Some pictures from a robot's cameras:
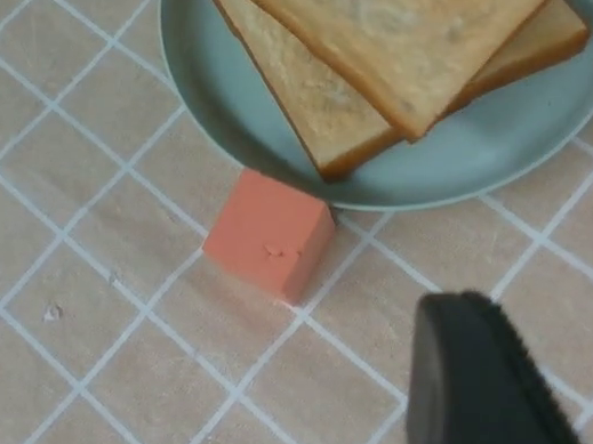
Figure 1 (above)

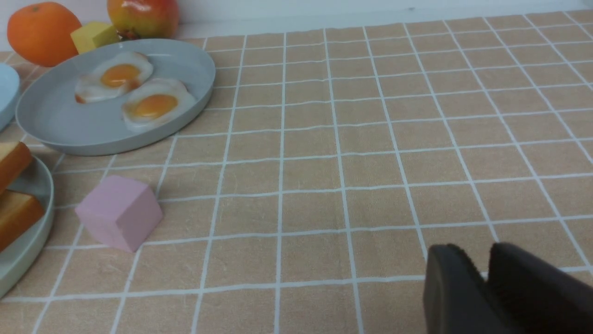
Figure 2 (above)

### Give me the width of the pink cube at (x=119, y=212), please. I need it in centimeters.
4.7

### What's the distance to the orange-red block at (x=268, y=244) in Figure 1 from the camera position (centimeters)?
37.5

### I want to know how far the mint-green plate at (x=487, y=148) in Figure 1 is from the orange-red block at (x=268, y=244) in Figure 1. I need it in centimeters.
9.8

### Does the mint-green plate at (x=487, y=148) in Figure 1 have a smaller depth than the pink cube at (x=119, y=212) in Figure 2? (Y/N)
N

